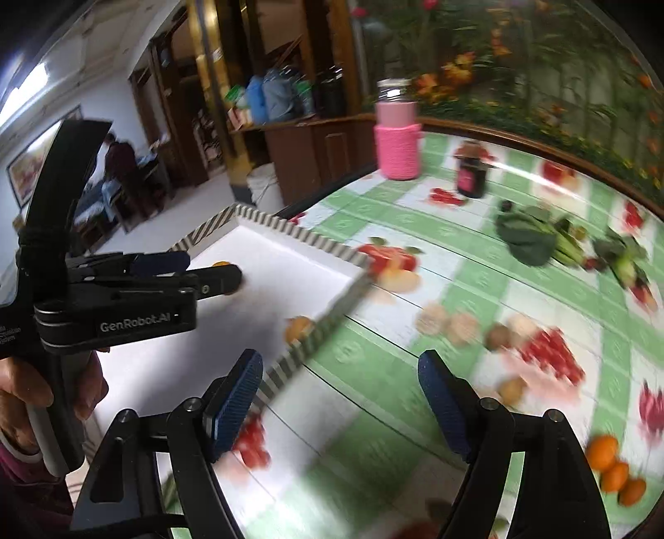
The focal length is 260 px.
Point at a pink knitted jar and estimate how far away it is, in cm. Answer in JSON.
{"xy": [397, 148], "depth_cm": 38.3}
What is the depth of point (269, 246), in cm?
31.0
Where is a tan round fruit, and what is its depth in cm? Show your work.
Location: (296, 324)
Edges: (284, 338), (306, 316)
Size in the image = sqrt((306 - 284)**2 + (338 - 316)**2) = 31 px
True size ~ 2.8 cm
Depth = focal length * true size / size in the image = 260 * 2.8 / 31 = 23.5 cm
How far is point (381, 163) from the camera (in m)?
0.428
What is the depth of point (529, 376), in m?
0.160
